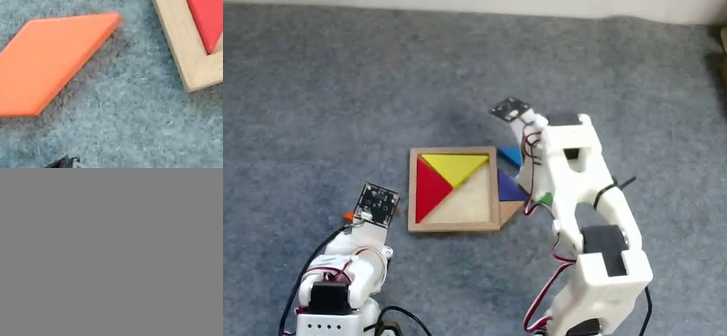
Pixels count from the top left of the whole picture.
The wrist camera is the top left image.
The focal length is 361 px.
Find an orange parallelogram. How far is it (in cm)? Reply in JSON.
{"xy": [37, 65], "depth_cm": 13.1}
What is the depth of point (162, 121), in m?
0.13
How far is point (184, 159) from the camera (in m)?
0.13
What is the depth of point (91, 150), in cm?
13.4
